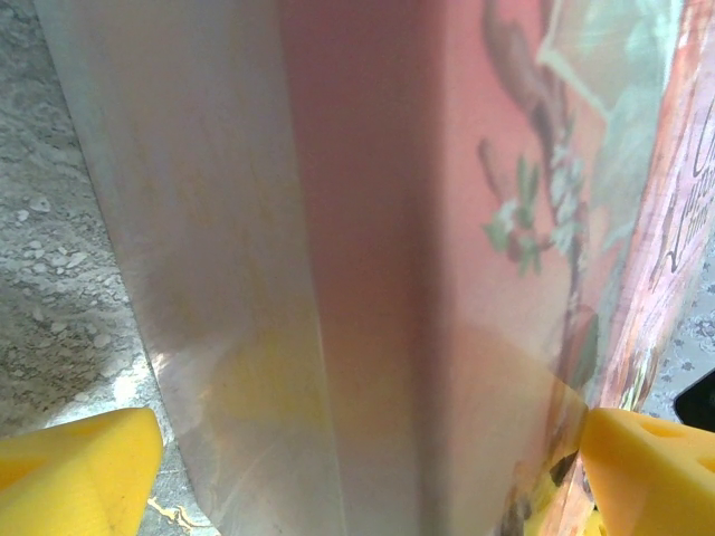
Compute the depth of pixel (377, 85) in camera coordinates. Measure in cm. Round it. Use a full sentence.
The camera sees pixel (377, 85) at a depth of 5 cm.
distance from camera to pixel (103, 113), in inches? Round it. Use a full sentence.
Measured from the camera, pixel (103, 113) is 3 in away.
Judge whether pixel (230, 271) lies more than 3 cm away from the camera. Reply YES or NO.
YES.
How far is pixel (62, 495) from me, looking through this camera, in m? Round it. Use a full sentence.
Pixel (62, 495) lies at roughly 0.07 m from the camera.
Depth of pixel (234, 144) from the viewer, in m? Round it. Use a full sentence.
From the viewpoint of this photo, pixel (234, 144) is 0.06 m away.
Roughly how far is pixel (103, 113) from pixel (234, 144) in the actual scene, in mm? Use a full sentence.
Pixel (234, 144) lies at a distance from pixel (103, 113) of about 33 mm.
